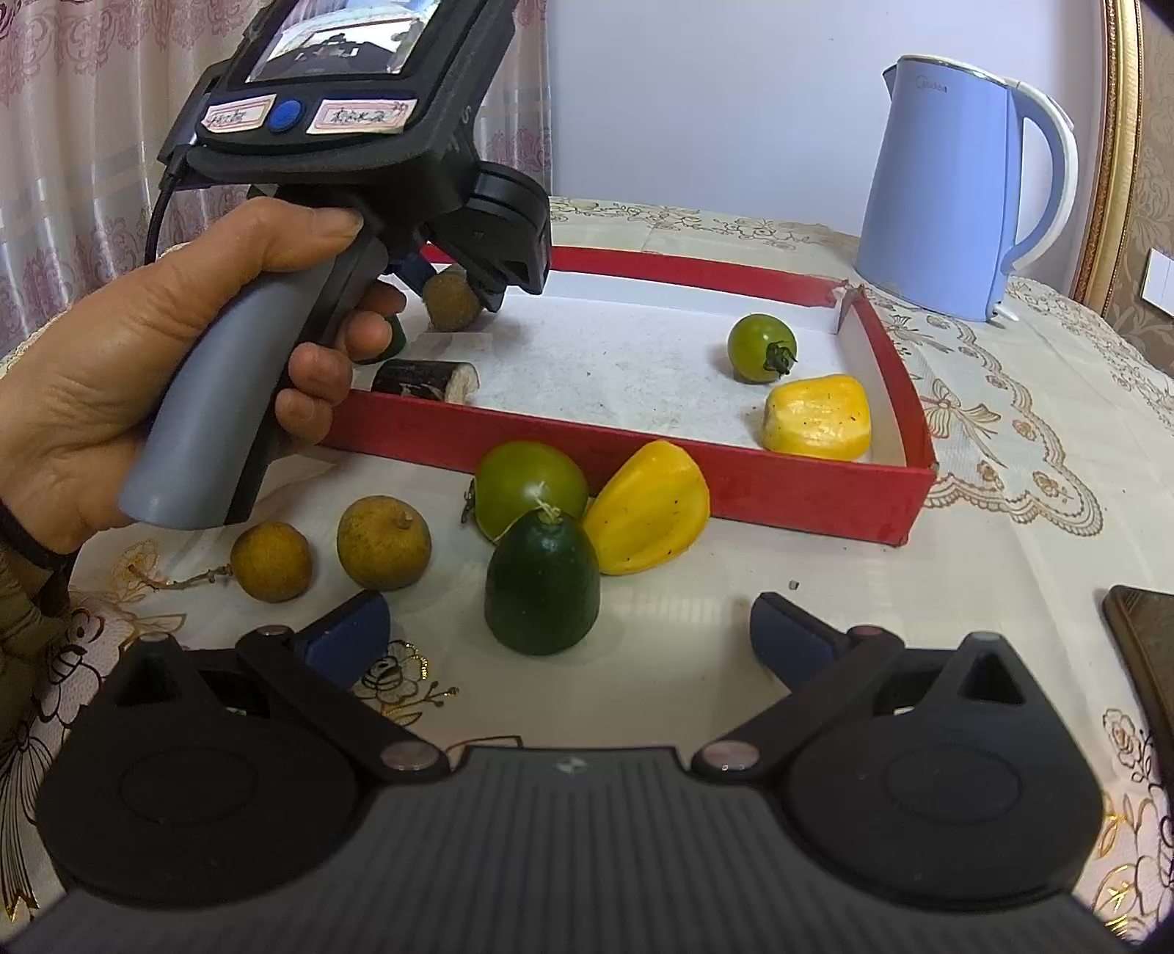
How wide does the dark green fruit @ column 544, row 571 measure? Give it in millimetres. About 28 millimetres, judging by the image.
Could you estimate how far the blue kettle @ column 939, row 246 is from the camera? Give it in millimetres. Depth: 356 millimetres.
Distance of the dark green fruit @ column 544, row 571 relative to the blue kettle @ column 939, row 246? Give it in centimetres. ~44.2 centimetres
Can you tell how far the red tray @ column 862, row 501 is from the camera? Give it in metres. Roughly 0.162 metres from the viewpoint.
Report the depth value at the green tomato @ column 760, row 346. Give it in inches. Estimated at 9.5 inches.
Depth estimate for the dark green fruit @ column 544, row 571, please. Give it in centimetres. About 12.8 centimetres from the camera.
